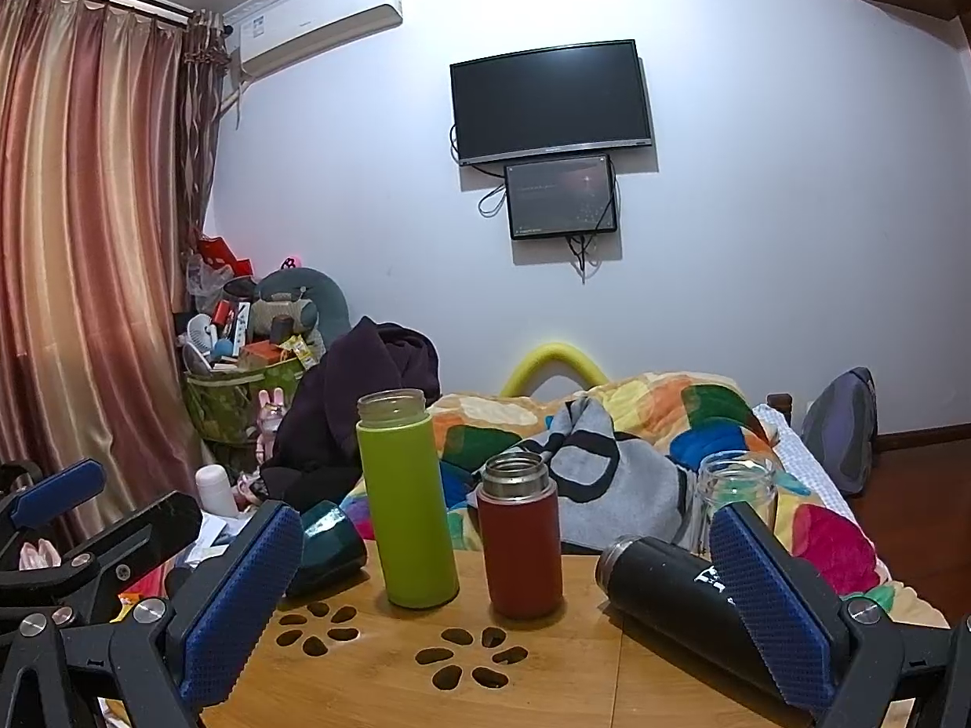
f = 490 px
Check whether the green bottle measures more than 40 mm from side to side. Yes
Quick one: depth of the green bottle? 355 mm
